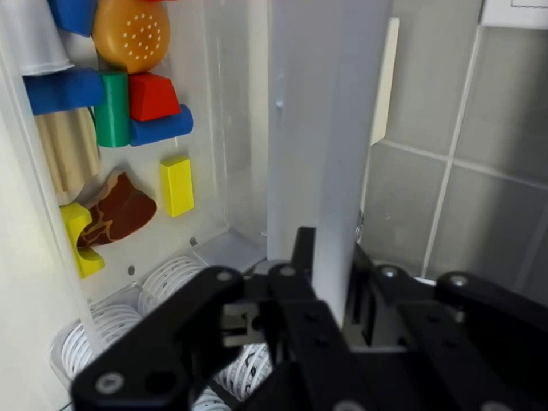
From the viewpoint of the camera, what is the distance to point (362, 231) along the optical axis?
2.096ft

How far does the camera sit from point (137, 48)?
1.131 feet

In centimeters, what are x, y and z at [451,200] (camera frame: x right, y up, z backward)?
(21.4, 0.6, -52.6)

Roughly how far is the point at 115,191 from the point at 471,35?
1.252 ft

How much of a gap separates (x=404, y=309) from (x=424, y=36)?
1.407 feet

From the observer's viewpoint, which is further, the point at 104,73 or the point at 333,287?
the point at 104,73

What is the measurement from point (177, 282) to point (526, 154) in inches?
15.43

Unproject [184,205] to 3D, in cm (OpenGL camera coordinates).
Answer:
(-9.8, 0.0, -45.2)

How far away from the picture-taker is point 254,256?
0.55 meters

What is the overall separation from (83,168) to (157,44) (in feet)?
0.41

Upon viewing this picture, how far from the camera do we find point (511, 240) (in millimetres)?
506

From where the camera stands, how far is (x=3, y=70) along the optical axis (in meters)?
0.28

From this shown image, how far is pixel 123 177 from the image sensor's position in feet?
1.26

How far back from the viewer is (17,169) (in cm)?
32.8

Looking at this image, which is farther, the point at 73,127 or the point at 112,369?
the point at 73,127

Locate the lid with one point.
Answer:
(307,114)

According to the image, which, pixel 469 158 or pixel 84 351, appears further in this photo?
pixel 469 158

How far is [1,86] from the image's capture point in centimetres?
29.6
